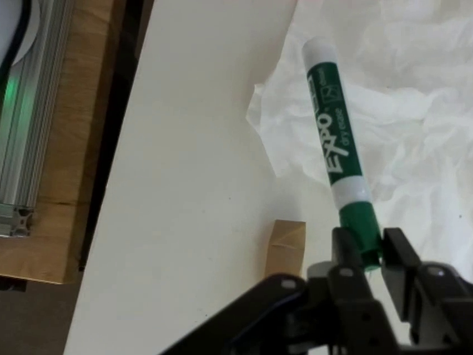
Q: Width across the marker, please. Give it in centimeters.
A: 1.6
Q: Guess how far the marker is from the lens. Give it in centimeters.
A: 19.2
